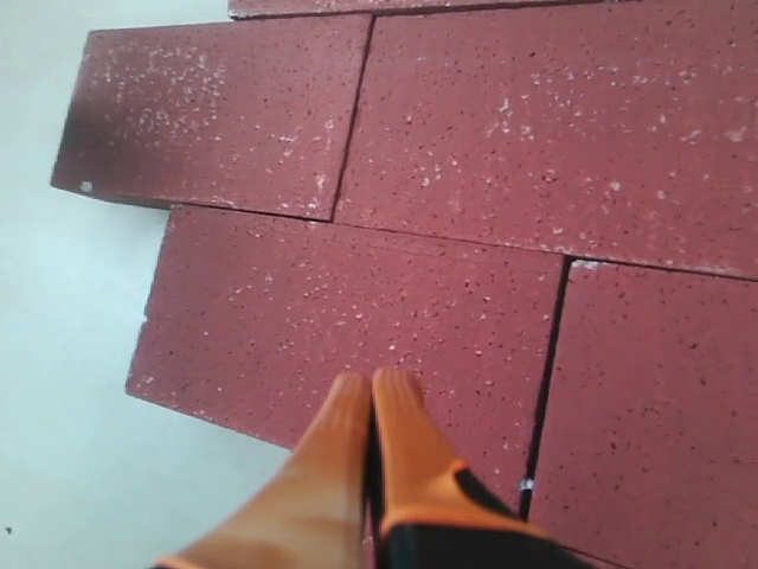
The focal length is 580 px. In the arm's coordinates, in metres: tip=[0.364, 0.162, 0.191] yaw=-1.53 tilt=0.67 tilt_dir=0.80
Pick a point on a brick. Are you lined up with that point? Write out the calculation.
Brick: pixel (225, 115)
Spot straight below the gripper: (541, 370)
Offset right in the picture ≈ -0.192 m
Offset up in the picture ≈ 0.148 m
Picture right, in the arm's axes = (cos(yaw), sin(yaw)) = (cos(-1.53), sin(-1.53)) = (0.041, -0.999)
Picture up, in the arm's axes = (-sin(yaw), cos(yaw)) = (0.999, 0.041)
Move = offset right × picture right + offset up × picture up = -0.192 × (0.041, -0.999) + 0.148 × (0.999, 0.041) = (0.140, 0.198) m
Target = tip + move = (0.364, 0.162) + (0.140, 0.198) = (0.504, 0.360) m
Distance to move = √(0.140² + 0.198²) = 0.242 m
Lined up (within 0.02 m)? 0.242 ≥ 0.02, so no
